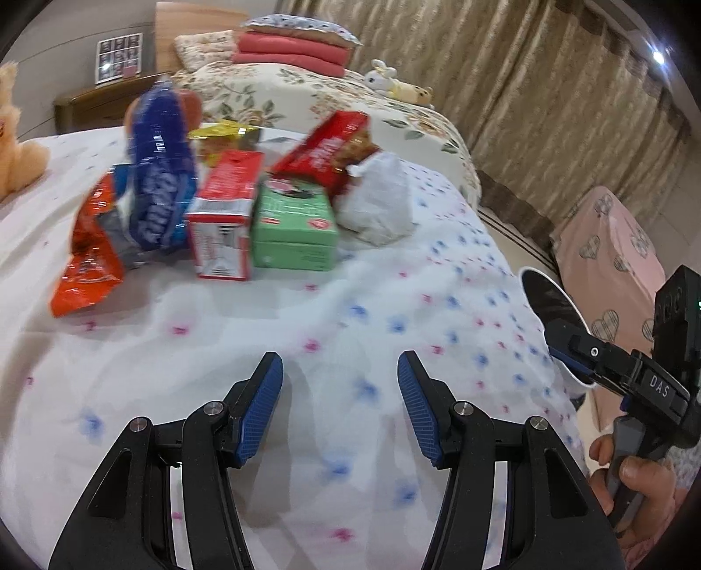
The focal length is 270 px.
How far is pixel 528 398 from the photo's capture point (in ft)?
0.488

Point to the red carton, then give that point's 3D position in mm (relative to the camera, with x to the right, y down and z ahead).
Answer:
(224,219), at (-54, -33, 119)

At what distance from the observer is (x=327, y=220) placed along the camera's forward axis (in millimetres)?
161

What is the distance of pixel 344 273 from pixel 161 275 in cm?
11.6

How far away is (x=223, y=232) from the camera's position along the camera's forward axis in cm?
12.4

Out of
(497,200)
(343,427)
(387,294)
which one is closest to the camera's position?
(343,427)

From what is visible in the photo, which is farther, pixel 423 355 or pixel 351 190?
pixel 351 190

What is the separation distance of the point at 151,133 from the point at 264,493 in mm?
180

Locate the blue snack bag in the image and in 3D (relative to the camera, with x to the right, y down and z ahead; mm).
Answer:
(160, 176), at (-95, -60, 113)

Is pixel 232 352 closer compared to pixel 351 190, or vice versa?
pixel 232 352

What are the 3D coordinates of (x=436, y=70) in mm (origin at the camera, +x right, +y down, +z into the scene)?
(676, -1484, 1310)

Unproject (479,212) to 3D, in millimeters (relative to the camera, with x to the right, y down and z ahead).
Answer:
(1006, -537, 1689)

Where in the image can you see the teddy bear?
(18, 145)

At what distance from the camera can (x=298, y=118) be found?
2.700ft

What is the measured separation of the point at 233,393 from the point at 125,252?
10.1 centimetres

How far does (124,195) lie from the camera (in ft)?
0.344

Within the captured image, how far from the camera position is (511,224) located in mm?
1789

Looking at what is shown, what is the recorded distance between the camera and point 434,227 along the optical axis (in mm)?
251

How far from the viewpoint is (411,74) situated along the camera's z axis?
1.396 metres

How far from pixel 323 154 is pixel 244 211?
8.1 centimetres
